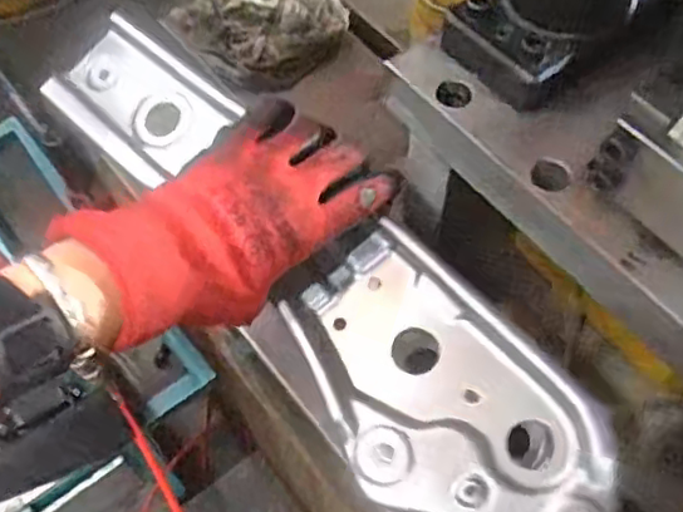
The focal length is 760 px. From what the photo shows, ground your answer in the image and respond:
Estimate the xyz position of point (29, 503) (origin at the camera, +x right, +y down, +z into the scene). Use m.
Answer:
(-0.417, 0.332, 0.989)

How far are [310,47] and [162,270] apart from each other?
1.543 feet

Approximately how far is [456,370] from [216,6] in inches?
21.08

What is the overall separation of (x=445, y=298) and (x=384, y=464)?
3.79 inches

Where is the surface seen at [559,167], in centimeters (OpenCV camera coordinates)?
(11.8, -4.8, 41.9)

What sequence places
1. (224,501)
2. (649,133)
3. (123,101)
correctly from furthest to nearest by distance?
1. (224,501)
2. (123,101)
3. (649,133)

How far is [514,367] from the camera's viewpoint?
1.315 feet

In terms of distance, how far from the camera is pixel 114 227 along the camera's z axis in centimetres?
36.3

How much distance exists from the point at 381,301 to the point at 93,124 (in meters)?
0.219

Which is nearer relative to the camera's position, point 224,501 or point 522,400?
point 522,400

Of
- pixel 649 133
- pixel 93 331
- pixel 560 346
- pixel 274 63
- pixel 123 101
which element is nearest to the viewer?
pixel 93 331

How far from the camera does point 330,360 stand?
16.39 inches

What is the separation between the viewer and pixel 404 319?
0.421 metres

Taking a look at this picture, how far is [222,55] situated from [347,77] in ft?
0.409

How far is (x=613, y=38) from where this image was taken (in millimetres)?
449

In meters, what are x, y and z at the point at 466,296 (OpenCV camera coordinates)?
(0.068, 0.022, 0.416)

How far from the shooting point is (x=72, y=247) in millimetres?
349

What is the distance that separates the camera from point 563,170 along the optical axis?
420mm

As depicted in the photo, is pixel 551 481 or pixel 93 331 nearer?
pixel 93 331

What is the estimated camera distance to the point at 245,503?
130.0cm

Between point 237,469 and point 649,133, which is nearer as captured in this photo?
point 649,133

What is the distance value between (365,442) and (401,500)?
3.4cm

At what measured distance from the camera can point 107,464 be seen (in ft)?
3.298
